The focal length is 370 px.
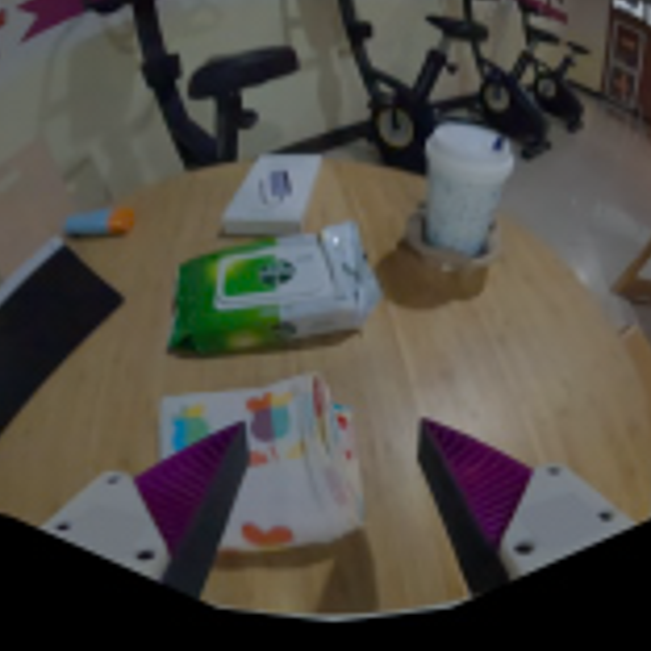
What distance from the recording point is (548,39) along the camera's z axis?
1608 millimetres

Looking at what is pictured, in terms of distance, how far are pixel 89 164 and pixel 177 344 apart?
170.9 centimetres

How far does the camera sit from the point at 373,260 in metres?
0.421

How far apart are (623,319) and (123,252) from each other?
191.6 centimetres

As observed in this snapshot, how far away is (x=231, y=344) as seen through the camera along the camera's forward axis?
0.339 meters

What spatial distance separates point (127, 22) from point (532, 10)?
381.4cm

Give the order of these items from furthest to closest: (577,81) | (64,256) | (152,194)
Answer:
(577,81)
(152,194)
(64,256)

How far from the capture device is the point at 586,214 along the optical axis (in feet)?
6.172

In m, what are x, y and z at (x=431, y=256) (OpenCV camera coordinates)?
(0.113, -0.072, 0.371)

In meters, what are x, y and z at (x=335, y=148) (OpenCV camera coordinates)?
(0.069, -1.243, 2.363)

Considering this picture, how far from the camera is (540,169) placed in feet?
7.343

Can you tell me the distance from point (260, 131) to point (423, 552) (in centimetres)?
225.5

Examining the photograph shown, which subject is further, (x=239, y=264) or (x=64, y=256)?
(x=64, y=256)

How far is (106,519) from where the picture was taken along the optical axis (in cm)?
7.3

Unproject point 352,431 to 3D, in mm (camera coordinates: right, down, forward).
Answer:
(21, 87, 288)

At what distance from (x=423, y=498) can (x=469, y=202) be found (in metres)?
0.270

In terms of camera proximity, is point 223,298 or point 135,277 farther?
point 135,277

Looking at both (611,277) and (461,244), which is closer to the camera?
(461,244)

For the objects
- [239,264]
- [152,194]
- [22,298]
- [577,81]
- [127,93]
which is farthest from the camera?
[577,81]

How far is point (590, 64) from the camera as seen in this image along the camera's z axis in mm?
3612

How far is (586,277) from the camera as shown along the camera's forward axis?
1.546 metres

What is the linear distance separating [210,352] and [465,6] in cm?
313.8

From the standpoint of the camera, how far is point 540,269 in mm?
401
